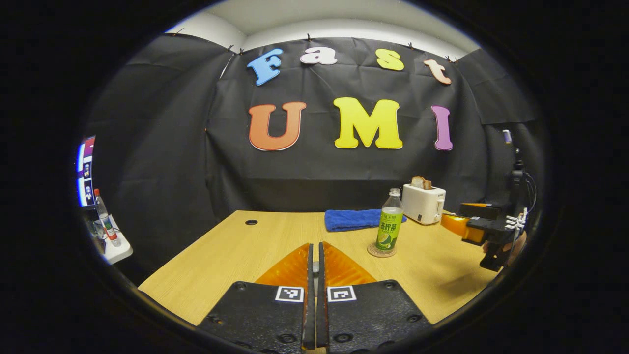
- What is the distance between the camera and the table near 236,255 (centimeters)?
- approx. 34.9 centimeters
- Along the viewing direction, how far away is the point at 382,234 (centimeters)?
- approx. 35.0 centimeters
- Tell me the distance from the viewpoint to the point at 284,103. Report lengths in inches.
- approx. 29.0 inches
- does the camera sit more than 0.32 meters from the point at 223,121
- yep
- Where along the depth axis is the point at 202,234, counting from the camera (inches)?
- approx. 25.9 inches
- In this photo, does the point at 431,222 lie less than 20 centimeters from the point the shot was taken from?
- nope
